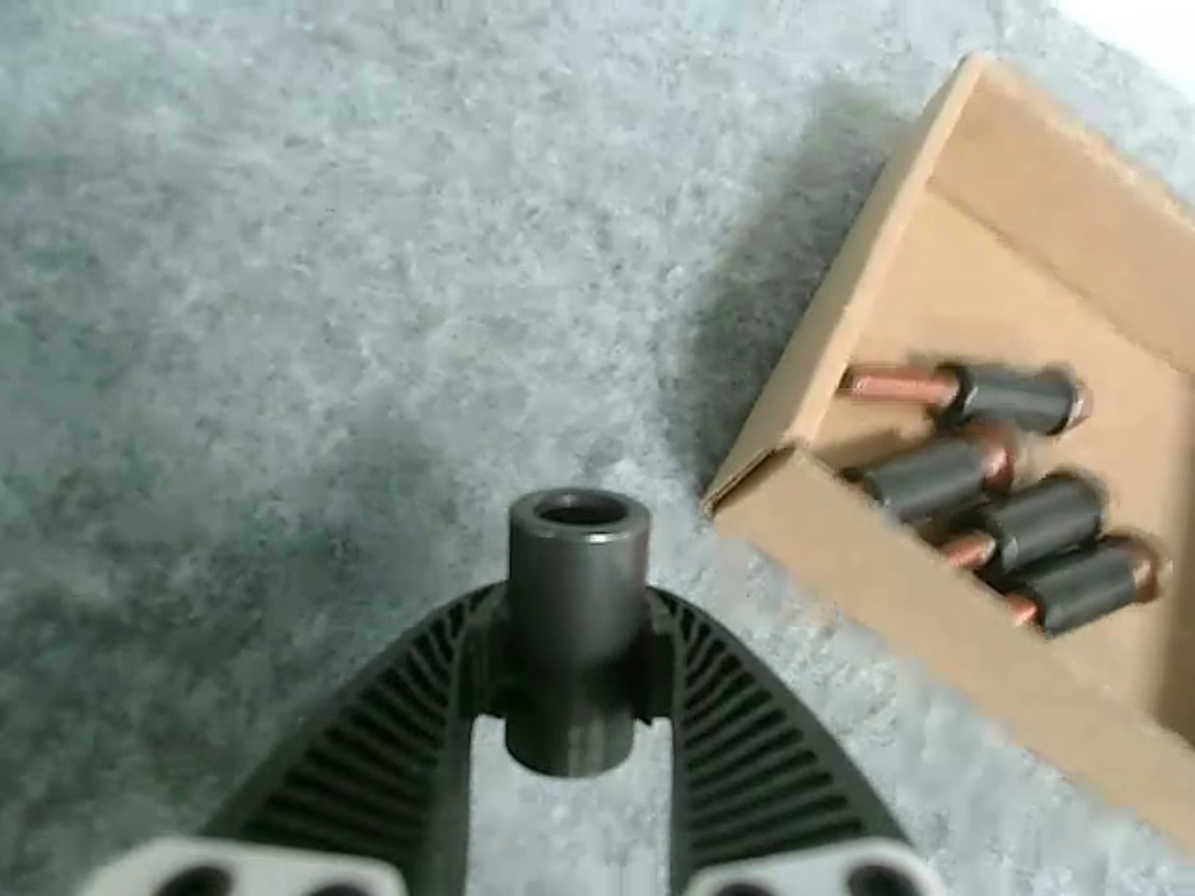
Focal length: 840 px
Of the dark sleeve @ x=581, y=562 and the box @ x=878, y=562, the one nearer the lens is the dark sleeve.
